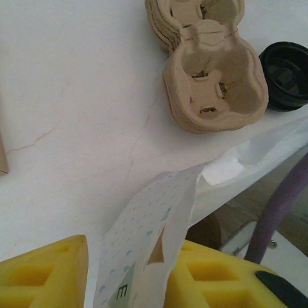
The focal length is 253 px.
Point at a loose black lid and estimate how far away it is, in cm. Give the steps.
Pixel: (291, 67)
Endpoints: (287, 41), (299, 108)
Size in pixels = √((299 − 287)² + (108 − 41)²) = 68 px
Actual size ≈ 9.1 cm
Depth = focal length × actual size / size in pixels = 253 × 9.1 / 68 = 33.9 cm
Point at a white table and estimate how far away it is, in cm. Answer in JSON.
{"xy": [72, 96], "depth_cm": 32.7}
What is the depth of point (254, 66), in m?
0.282
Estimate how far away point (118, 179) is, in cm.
31.5
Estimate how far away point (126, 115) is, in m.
0.331
